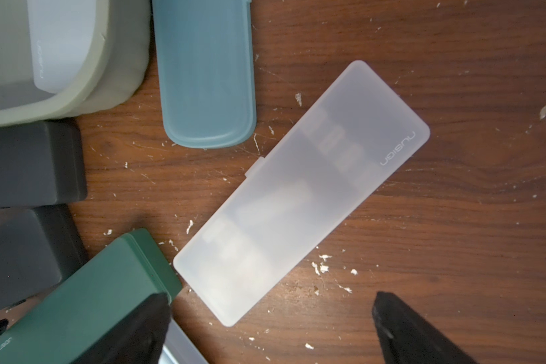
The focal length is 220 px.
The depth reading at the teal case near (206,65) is 17 cm.
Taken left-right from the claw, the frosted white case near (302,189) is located 3 cm to the right.
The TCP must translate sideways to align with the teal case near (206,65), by 4 cm to the left.
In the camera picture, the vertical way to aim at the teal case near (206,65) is up.
